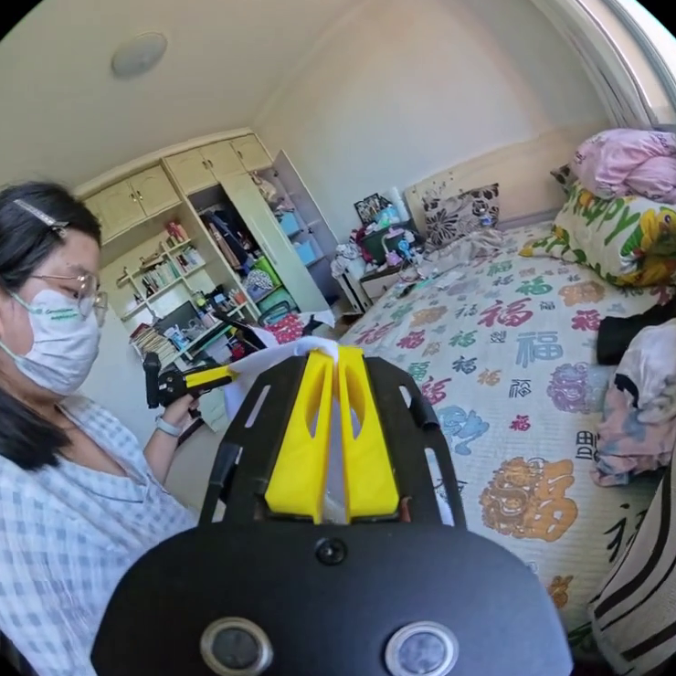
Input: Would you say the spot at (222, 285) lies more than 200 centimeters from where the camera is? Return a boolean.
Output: True
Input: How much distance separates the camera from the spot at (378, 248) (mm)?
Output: ~2436 millimeters
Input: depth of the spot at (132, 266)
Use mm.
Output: ~2527 millimeters
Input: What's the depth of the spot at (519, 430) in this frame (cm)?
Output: ~46.9 centimeters
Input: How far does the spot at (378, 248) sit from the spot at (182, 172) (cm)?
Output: ~244.9 centimeters
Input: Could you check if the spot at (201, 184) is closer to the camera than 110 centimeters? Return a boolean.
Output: False
